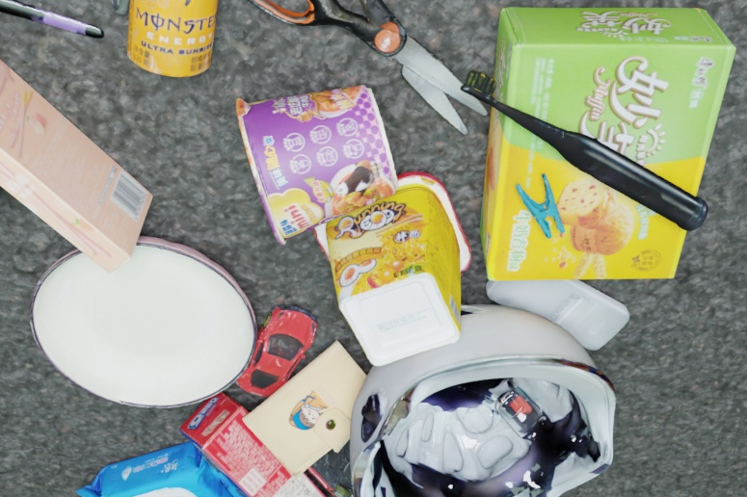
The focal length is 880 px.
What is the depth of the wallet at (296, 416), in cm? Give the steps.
Edge pixels: (270, 450), (364, 372)
Actual size ≈ 11.6 cm
Apparent size = √((364 - 270)² + (450 - 372)²) = 122 px
Distance from the camera = focal length · actual size / apparent size = 880 · 11.6 / 122 = 83.7 cm
